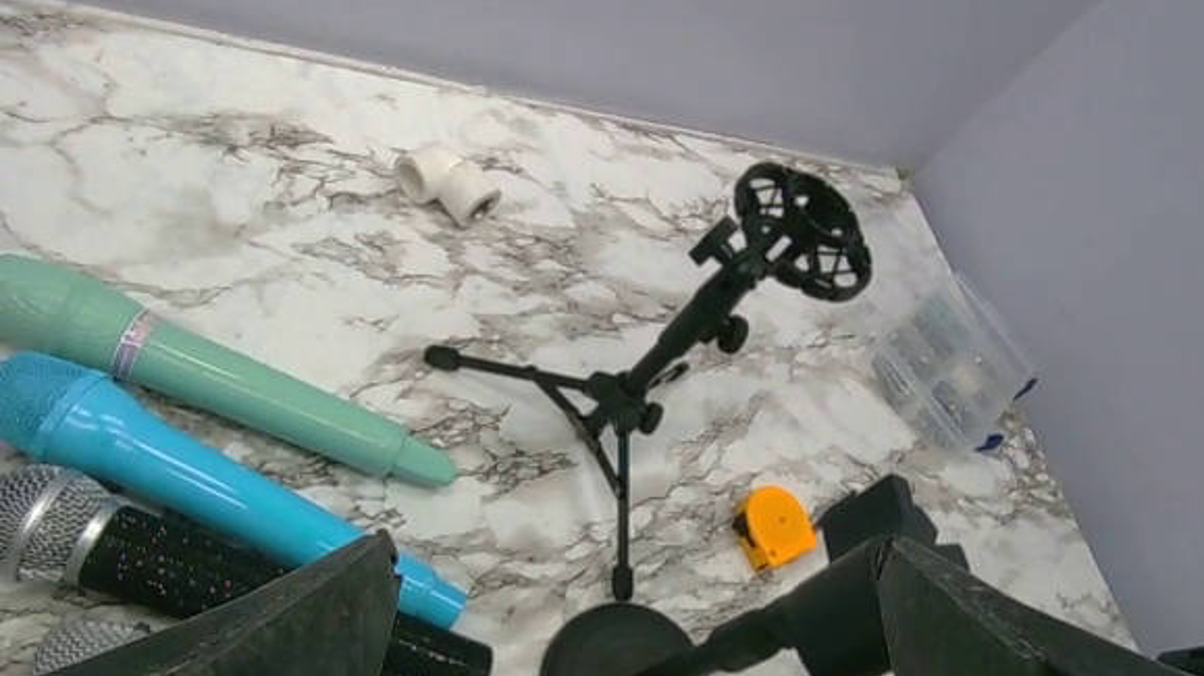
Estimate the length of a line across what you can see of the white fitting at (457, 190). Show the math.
True size ≈ 6.7 cm
Opposite edges: (400, 158), (490, 209)
Apparent size = √((490 - 400)² + (209 - 158)²) = 103 px
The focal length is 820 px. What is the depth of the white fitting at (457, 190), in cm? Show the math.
Depth = focal length × true size / apparent size = 820 × 6.7 / 103 = 53.3 cm
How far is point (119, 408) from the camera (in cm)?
37.0
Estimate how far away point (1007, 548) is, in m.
0.751
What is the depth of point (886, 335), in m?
0.790
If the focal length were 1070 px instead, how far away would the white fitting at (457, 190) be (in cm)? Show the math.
Depth = focal length × true size / apparent size = 1070 × 6.7 / 103 = 69.6 cm
